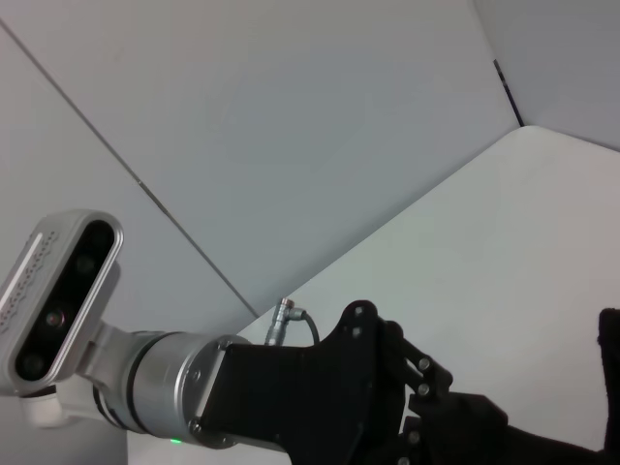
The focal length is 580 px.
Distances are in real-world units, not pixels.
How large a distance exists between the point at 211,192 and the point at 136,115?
0.113 m

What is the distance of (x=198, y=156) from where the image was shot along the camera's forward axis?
24.88 inches

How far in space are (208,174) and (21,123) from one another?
0.185 metres

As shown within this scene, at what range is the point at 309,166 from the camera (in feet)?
2.218

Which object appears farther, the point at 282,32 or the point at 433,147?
the point at 433,147

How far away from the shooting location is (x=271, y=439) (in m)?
0.224

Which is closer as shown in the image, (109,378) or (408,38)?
(109,378)

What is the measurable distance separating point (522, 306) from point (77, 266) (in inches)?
14.79

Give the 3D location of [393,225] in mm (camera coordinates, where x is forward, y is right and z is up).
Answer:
(697, 92, 10)

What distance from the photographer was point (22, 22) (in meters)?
0.538

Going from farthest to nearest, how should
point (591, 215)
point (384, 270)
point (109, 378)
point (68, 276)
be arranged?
1. point (384, 270)
2. point (591, 215)
3. point (109, 378)
4. point (68, 276)

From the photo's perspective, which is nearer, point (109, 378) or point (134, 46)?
point (109, 378)

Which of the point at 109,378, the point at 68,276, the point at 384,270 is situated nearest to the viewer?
the point at 68,276

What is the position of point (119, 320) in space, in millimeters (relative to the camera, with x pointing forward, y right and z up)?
(677, -226, -99)

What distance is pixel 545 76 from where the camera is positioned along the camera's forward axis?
62.8 centimetres

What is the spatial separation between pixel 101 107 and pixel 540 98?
0.472m

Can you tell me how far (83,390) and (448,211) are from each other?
451 millimetres

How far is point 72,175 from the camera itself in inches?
23.63

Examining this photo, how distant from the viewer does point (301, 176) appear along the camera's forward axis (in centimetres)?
67.8

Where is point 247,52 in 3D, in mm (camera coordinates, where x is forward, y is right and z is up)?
(609, -72, 187)

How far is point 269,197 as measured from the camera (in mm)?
675

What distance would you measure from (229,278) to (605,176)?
0.418 meters

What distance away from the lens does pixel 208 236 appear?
2.202ft
